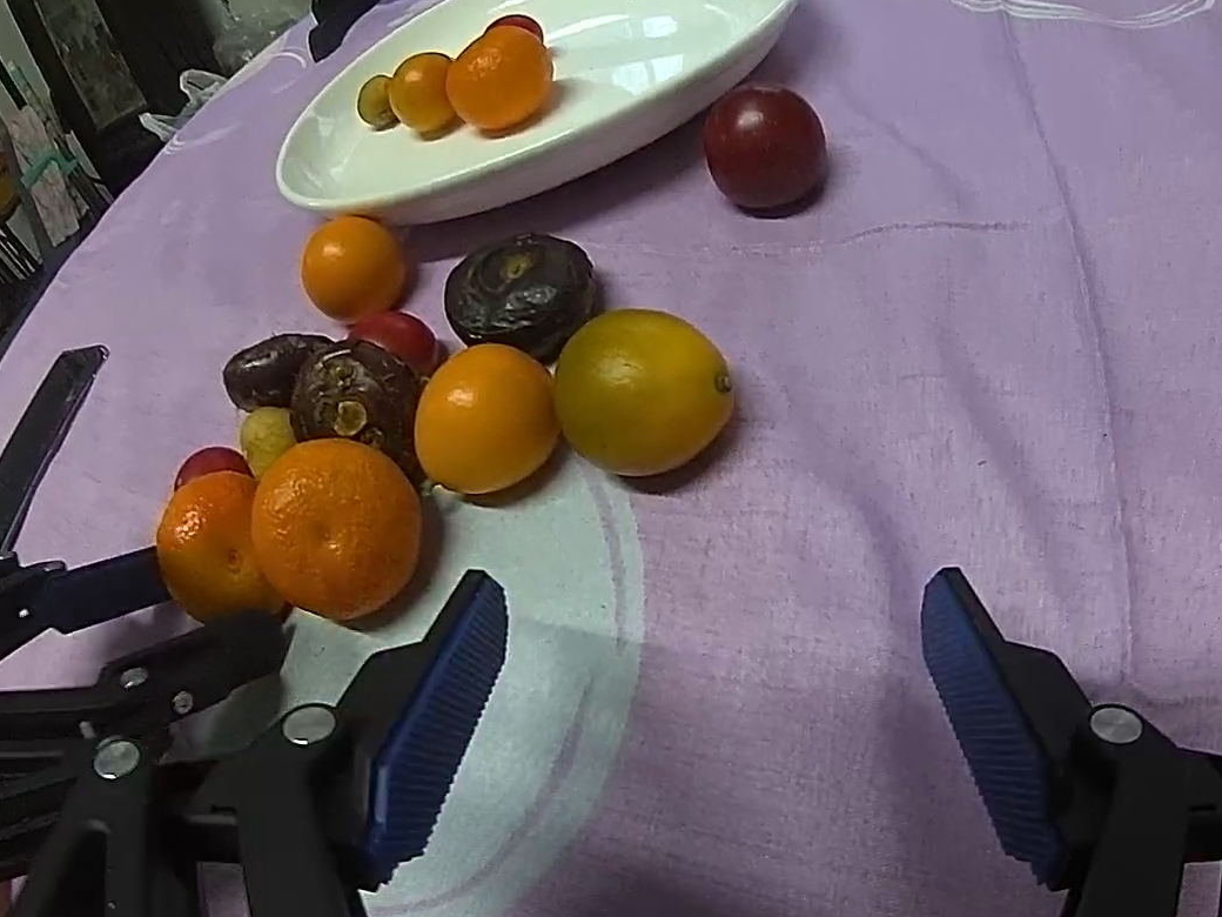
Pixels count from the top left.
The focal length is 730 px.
Question: If the arm must approach the dark red fruit at pixel <767, 152> from the side without crossing over the dark brown fruit at pixel <525, 289> in the image, should it come from the left or right?
Answer: Right.

Question: If things can only be pushed leftward in the camera's view, which of the orange at pixel <336, 513> or the dark brown fruit at pixel <525, 289> should be pushed to widen the gap between them?
Answer: The orange.

Question: If you extend the line from the dark red fruit at pixel <767, 152> through the orange at pixel <336, 513> beyond the orange at pixel <336, 513>, does it keep heading right or left horizontally?
Answer: Left.

Question: Turning the image 90 degrees clockwise, in which half would the purple cloth at pixel <1184, 306> land, bottom or top?
Answer: Bottom.

